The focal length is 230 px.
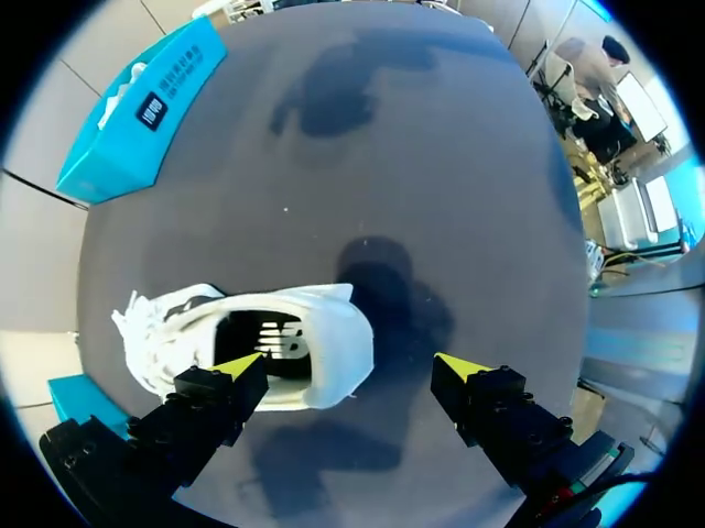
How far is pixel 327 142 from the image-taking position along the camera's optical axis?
0.234 m

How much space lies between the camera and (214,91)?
0.269 metres

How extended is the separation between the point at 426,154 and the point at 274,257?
0.196 metres

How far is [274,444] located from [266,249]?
0.216 metres

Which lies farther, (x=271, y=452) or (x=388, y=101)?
(x=388, y=101)

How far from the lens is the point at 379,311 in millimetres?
208

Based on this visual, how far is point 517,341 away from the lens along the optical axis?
19.4 cm

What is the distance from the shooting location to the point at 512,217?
211 millimetres

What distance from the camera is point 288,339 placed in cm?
16.8

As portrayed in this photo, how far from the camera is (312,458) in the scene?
190 millimetres

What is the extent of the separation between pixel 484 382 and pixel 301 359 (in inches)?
5.14

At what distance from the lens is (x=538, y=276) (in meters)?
0.201

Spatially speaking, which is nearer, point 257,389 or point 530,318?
point 257,389

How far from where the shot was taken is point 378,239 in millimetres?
216

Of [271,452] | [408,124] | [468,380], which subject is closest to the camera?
[468,380]

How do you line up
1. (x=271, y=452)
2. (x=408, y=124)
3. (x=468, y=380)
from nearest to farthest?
(x=468, y=380)
(x=271, y=452)
(x=408, y=124)

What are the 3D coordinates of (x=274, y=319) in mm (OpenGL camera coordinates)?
(-59, -39, -172)

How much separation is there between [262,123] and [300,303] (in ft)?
0.838

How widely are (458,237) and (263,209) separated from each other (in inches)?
7.92

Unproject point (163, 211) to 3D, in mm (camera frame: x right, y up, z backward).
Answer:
(-260, 80, -239)

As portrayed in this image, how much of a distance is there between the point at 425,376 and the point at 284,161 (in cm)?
26.9

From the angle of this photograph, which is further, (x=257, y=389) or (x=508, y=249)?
(x=508, y=249)

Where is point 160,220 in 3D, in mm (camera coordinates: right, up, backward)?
(-263, 68, -238)
